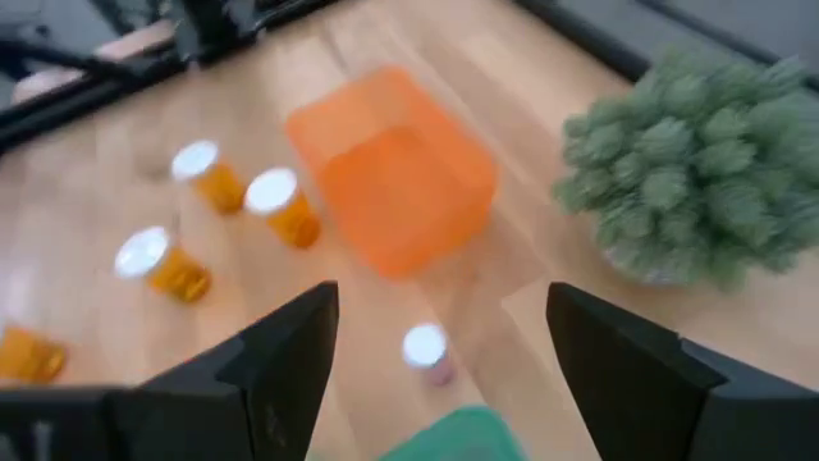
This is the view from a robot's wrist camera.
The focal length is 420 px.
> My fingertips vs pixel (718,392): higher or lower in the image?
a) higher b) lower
a
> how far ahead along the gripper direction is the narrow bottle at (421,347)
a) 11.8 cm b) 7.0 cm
a
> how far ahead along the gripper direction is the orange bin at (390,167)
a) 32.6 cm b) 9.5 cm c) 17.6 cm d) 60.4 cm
a
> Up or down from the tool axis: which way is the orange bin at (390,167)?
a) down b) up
a
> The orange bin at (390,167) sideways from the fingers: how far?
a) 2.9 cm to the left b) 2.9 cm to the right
a
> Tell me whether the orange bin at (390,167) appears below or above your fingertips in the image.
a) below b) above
b
